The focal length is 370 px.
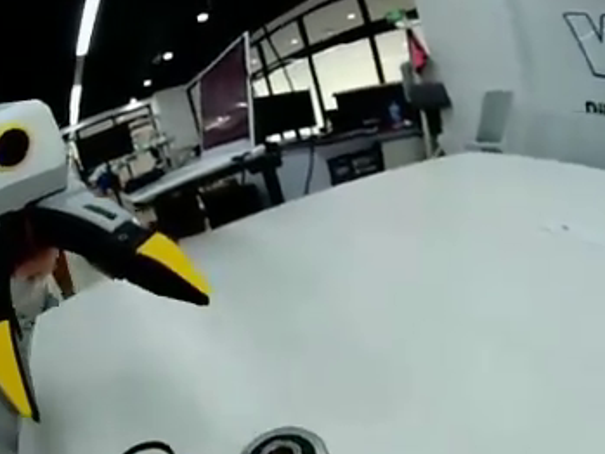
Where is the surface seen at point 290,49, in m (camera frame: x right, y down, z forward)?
(-0.112, -2.082, 3.923)

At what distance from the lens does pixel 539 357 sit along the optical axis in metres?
0.178

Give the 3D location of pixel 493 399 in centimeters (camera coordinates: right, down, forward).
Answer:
(10.2, 8.4, 15.9)

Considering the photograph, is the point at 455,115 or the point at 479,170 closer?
the point at 479,170

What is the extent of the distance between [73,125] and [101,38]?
5.557 ft

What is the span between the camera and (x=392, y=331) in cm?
23.6

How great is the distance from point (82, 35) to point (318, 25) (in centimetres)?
228.4

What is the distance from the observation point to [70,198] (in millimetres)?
194

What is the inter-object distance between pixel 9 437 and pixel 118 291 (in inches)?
9.90

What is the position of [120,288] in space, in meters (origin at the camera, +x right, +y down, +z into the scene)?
(-0.245, 0.073, 0.449)

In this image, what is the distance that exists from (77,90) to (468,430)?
4677 millimetres

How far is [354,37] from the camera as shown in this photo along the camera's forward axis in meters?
3.274

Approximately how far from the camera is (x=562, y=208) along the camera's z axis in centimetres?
40.3

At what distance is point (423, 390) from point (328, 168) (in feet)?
6.059

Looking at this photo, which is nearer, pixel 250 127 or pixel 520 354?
pixel 520 354

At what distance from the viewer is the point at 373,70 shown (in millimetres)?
3253

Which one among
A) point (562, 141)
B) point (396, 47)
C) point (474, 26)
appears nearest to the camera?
point (562, 141)

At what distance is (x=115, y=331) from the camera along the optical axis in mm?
326

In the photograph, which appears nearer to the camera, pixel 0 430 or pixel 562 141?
pixel 0 430

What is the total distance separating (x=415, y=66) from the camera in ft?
7.357

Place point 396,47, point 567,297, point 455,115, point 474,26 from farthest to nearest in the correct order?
point 396,47, point 455,115, point 474,26, point 567,297

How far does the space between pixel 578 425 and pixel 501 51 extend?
6.919 ft

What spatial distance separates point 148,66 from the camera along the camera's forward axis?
12.995 ft
